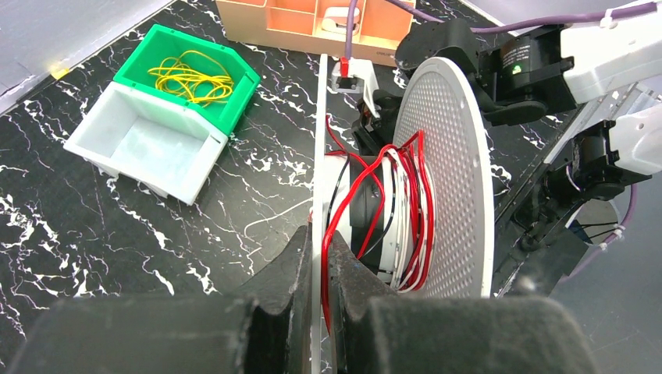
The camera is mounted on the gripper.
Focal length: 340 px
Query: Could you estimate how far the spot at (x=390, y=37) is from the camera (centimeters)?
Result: roughly 61.4 centimeters
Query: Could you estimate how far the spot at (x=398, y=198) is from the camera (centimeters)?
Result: roughly 16.5 centimeters
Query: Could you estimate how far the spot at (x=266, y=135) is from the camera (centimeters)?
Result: roughly 56.2 centimeters
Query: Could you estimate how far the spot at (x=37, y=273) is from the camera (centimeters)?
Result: roughly 47.4 centimeters
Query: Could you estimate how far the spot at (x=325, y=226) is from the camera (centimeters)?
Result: roughly 13.8 centimeters
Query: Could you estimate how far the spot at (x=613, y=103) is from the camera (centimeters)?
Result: roughly 61.1 centimeters
